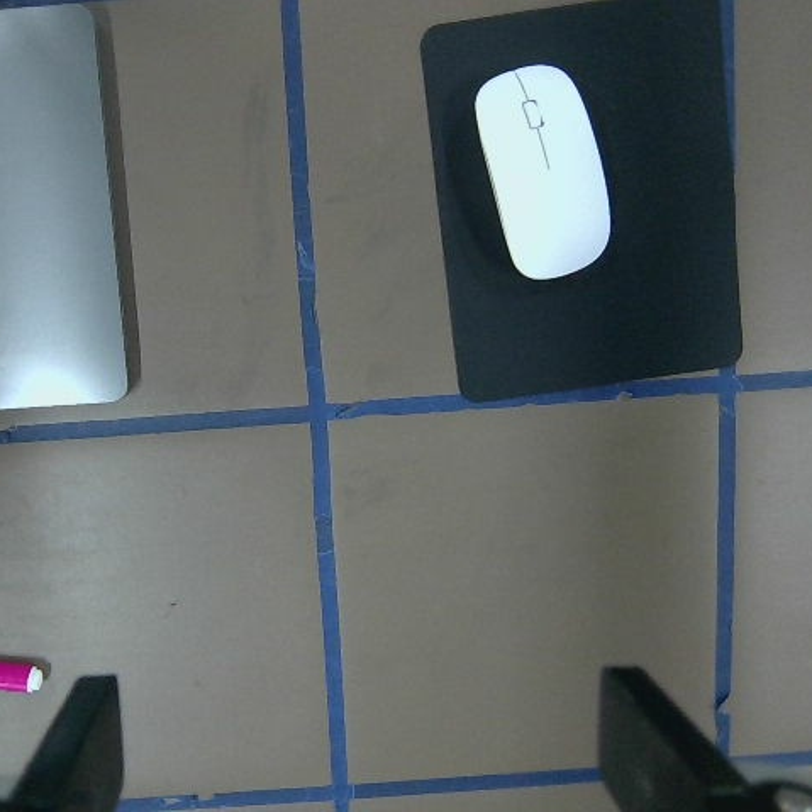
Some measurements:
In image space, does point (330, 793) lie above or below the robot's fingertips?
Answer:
below
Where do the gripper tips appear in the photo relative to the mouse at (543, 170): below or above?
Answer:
below
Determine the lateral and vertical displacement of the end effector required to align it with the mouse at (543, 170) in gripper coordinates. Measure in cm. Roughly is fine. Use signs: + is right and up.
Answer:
[12, 16]
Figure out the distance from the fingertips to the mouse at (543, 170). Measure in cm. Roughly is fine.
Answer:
33
